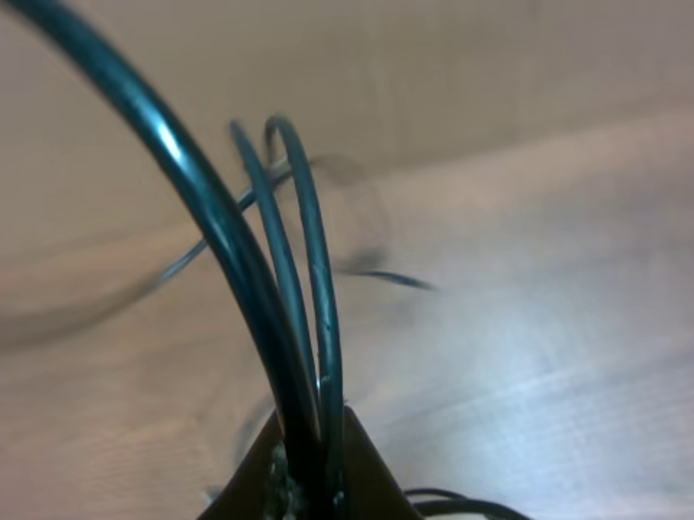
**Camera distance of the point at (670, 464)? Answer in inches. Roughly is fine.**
16

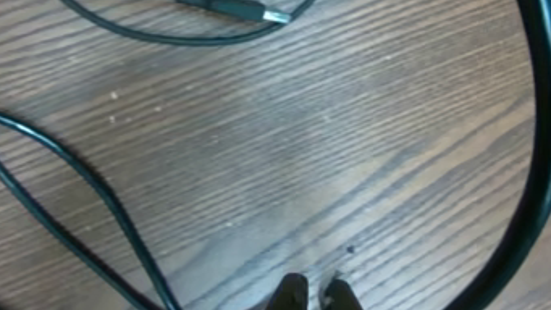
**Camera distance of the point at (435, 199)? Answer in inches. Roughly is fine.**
11

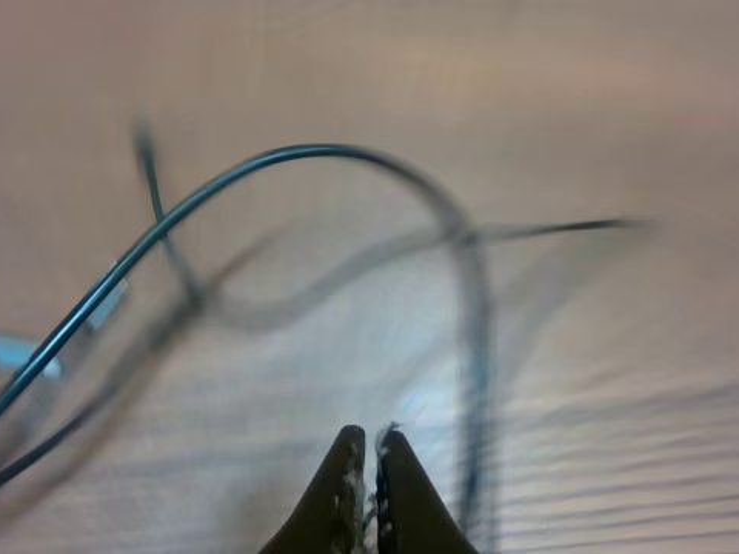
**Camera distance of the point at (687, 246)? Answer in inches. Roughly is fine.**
12

